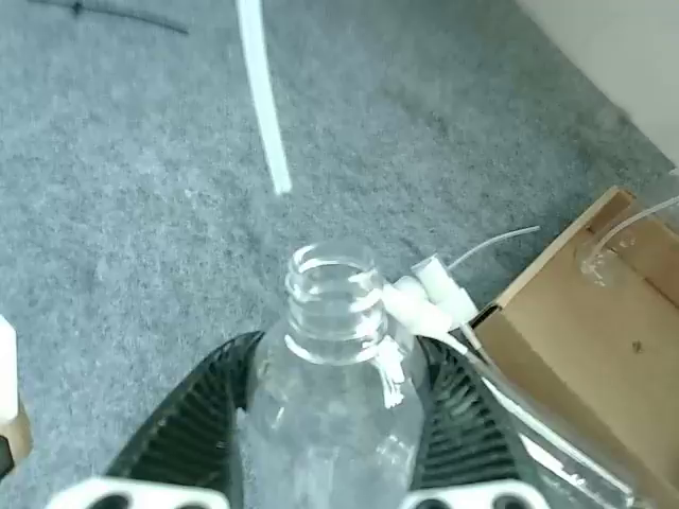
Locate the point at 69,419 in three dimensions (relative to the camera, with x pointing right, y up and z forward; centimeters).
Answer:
(-12.6, -7.3, 21.4)

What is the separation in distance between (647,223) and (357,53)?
25.2cm

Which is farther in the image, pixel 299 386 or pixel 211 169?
pixel 211 169

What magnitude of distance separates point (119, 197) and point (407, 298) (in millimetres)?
174

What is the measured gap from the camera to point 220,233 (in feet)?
0.920

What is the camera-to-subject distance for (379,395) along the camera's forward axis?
101 millimetres

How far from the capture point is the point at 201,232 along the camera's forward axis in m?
0.278

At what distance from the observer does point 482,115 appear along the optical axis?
1.295 ft

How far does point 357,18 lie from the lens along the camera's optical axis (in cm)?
42.2

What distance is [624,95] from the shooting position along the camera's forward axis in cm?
44.7

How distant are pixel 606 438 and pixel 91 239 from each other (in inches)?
11.17

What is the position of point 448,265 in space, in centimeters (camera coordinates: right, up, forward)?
(6.3, -0.7, 31.0)

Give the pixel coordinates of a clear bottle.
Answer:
(334, 317)

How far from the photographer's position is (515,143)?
0.387 m

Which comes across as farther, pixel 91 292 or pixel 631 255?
pixel 631 255

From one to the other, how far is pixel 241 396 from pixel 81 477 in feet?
0.496

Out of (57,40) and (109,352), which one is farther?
(57,40)

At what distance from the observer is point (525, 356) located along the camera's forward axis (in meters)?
0.250
